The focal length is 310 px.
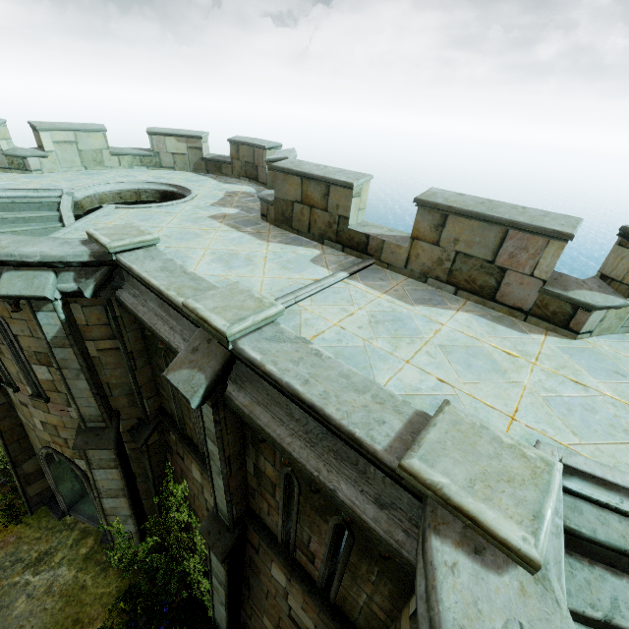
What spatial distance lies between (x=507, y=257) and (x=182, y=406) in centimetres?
707

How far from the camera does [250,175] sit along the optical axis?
41.3 ft

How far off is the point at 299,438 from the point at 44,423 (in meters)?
8.90

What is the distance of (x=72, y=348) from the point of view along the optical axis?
6637 millimetres

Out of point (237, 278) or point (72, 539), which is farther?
point (72, 539)

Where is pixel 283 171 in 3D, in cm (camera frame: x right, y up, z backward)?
(-72, 330, -727)

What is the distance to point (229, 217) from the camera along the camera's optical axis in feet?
27.8

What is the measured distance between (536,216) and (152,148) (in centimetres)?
1397

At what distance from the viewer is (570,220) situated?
4.51 metres

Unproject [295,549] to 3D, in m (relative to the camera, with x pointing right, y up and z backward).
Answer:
(-0.34, -4.21, -5.63)

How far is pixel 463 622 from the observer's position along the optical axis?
1.83m

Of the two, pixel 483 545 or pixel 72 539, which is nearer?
pixel 483 545

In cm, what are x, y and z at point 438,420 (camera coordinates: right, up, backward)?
(108, -92, -273)

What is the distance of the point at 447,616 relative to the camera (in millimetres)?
1843

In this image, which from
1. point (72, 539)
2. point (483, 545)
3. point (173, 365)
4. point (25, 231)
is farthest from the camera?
point (72, 539)

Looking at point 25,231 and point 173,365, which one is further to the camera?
point 25,231

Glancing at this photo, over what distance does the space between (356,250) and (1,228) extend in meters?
9.53

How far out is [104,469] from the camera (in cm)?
843

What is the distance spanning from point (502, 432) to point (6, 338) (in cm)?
958

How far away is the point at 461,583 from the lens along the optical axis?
1983mm

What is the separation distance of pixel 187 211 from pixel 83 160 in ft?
22.8

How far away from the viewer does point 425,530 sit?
89.7 inches

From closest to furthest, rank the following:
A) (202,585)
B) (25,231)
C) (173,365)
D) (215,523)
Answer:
(173,365)
(215,523)
(25,231)
(202,585)
